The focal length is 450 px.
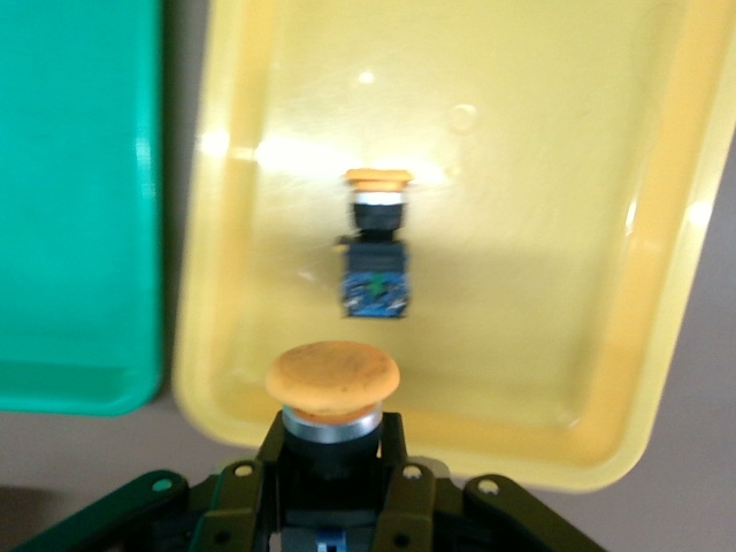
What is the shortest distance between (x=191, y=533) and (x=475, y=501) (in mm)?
67

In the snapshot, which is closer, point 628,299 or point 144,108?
point 144,108

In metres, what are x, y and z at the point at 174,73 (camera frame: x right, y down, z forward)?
(-0.108, -0.113, 0.242)

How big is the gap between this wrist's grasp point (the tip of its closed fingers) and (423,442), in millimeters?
107

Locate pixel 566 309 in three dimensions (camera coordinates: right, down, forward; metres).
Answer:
(0.117, 0.019, 0.265)

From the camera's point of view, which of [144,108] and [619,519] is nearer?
[144,108]

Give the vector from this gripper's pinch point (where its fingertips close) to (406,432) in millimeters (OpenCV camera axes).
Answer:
(32, 31, 96)

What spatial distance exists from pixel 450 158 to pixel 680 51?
0.137 m

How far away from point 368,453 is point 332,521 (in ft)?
0.067

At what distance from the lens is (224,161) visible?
23.0 cm

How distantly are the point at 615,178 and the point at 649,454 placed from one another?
0.576 ft

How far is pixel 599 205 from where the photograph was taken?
255mm

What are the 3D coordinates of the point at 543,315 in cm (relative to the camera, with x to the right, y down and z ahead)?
(10.3, 2.3, 26.6)

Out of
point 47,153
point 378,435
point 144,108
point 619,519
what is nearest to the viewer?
point 378,435

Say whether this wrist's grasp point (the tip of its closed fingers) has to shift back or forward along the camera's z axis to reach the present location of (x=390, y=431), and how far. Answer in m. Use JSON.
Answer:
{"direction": "back", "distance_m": 0.023}

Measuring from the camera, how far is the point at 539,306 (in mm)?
265

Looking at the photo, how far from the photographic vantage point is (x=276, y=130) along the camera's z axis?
24.8cm

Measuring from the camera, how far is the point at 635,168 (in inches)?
9.92

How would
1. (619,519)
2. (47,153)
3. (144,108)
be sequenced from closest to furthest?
(144,108) → (47,153) → (619,519)

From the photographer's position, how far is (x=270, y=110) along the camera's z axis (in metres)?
0.246

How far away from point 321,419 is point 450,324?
0.152 metres

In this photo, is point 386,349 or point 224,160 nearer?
point 224,160

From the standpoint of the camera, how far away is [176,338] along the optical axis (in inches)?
10.29

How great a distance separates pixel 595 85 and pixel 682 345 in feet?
0.539

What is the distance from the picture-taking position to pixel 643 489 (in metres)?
0.284

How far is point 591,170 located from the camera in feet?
0.828

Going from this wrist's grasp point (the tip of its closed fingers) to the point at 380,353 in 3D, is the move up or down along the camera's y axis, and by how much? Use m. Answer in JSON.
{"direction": "up", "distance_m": 0.035}
